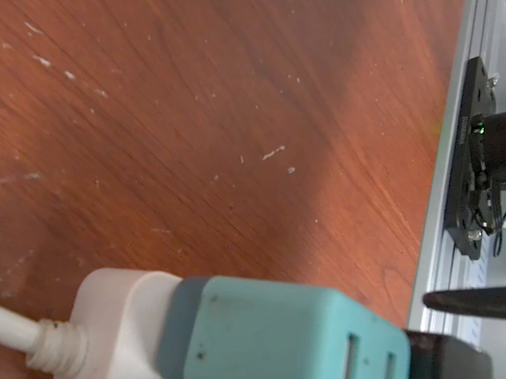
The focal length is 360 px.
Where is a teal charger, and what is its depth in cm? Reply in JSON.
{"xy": [286, 353], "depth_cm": 6.7}
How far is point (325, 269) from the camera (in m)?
0.195
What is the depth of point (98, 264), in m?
0.115
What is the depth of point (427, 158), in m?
0.291
